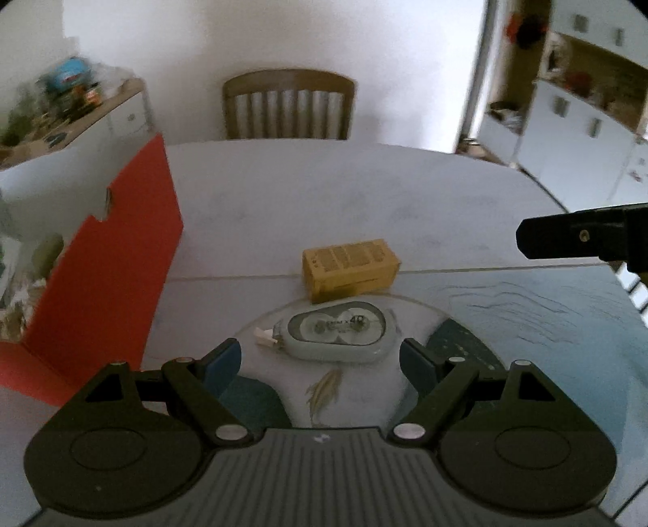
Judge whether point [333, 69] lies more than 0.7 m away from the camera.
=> Yep
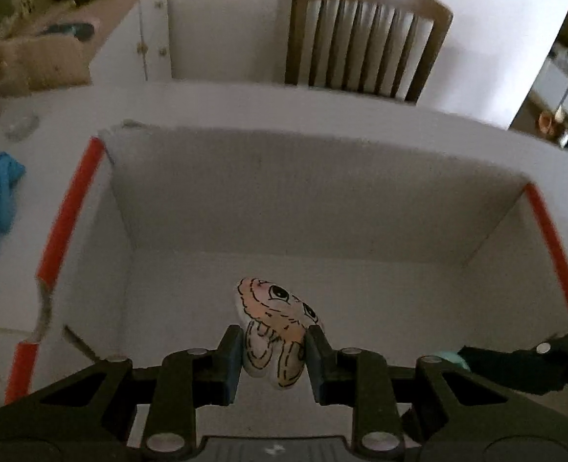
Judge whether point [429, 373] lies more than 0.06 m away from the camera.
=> Yep
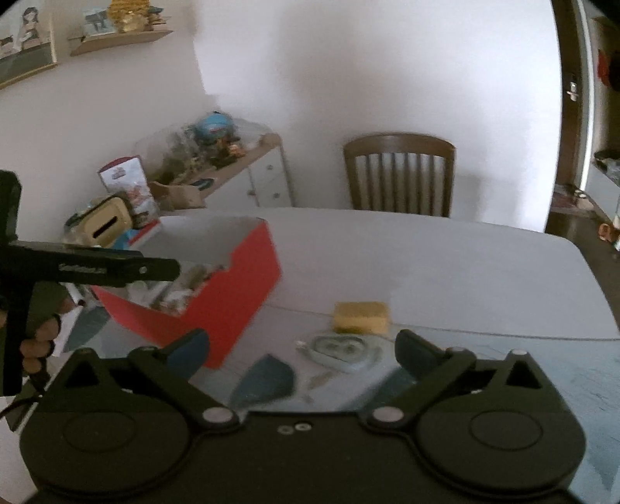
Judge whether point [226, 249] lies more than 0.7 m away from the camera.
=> Nope
